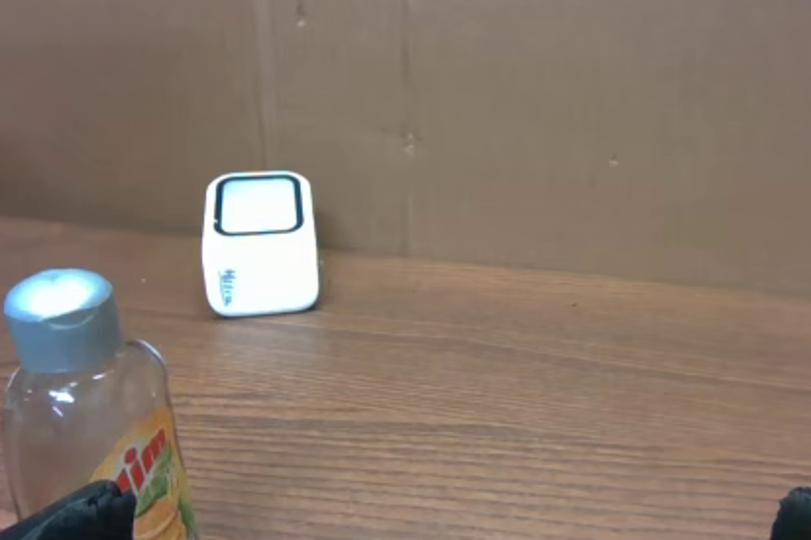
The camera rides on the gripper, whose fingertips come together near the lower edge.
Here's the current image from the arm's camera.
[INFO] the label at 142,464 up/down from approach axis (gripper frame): down by 84 mm
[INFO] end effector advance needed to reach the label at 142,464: 109 mm
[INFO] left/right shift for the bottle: left by 130 mm
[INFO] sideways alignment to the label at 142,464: left by 119 mm
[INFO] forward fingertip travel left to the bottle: 102 mm
